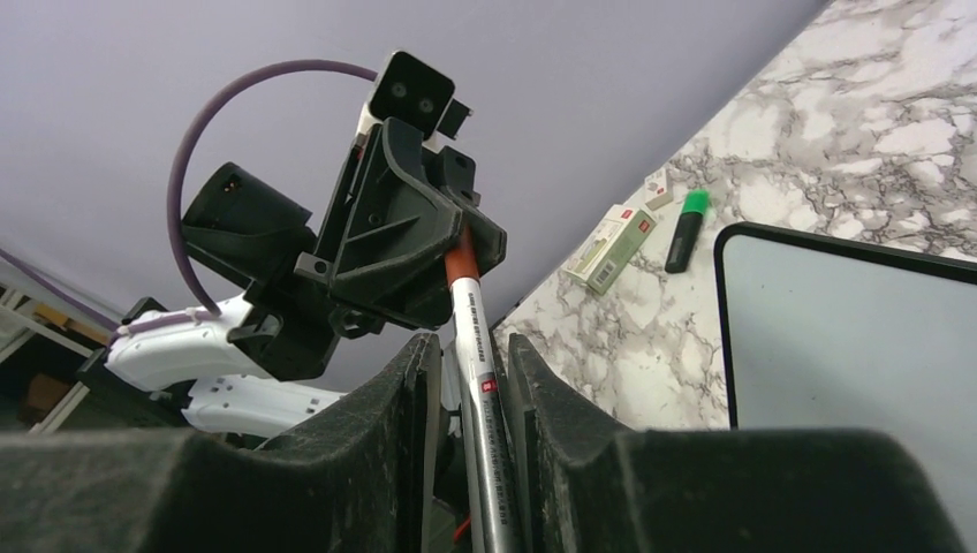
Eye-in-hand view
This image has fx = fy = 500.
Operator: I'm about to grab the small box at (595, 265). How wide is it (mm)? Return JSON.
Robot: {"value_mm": 57}
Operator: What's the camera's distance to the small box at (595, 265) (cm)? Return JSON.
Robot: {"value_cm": 59.3}
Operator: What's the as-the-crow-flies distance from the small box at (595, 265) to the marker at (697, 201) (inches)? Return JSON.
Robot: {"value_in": 5.3}
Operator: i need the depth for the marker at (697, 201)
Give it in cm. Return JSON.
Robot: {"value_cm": 55.6}
